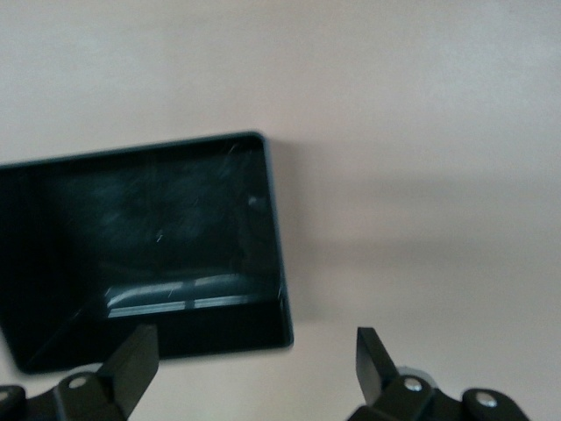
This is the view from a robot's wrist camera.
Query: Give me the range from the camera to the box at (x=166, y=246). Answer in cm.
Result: 44.4
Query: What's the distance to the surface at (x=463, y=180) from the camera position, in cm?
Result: 42.6
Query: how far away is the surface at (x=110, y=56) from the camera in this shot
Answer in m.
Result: 0.382
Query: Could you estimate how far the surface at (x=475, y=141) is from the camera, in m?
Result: 0.413
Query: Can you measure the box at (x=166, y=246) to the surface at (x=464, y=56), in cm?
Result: 42.8
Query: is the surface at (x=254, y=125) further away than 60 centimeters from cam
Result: no
